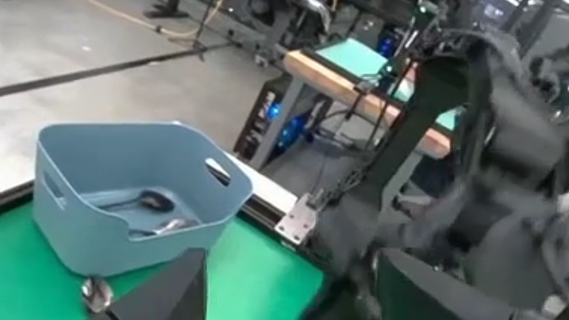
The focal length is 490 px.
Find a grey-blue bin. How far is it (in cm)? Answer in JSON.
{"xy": [100, 160], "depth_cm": 68.6}
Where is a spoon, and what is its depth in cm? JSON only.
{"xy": [154, 201], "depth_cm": 74.9}
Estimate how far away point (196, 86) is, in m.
3.456
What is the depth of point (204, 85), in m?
3.553
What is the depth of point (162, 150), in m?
0.759
